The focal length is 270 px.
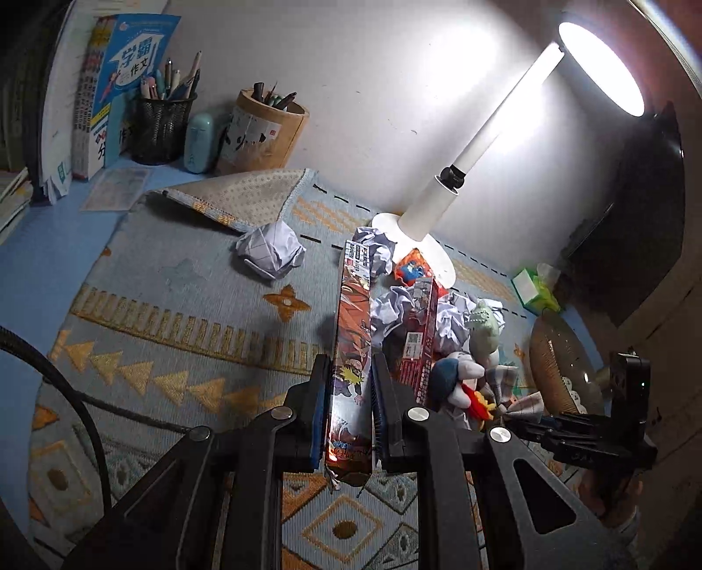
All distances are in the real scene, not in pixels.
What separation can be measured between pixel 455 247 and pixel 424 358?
37.1 cm

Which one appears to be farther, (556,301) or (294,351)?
(556,301)

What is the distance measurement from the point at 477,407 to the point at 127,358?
0.26 meters

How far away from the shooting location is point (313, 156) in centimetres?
36.6

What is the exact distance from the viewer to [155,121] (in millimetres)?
225

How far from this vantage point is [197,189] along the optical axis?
0.727 ft

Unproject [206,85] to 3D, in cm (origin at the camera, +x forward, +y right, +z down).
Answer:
(25.3, -19.6, -28.7)

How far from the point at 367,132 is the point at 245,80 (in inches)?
7.63

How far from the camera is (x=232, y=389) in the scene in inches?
6.47

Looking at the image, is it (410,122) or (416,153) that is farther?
(416,153)

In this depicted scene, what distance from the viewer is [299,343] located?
8.46 inches

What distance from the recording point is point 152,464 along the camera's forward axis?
104 mm

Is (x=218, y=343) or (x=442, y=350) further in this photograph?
(x=442, y=350)

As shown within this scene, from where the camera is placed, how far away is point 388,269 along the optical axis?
29.1 centimetres

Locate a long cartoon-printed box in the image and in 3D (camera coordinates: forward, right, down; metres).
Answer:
(353, 324), at (0.125, 0.002, 0.015)

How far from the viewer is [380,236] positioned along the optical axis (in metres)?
0.29

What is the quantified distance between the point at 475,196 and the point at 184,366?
0.49 m

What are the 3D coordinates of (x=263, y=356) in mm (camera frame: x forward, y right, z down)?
(192, -64, 48)
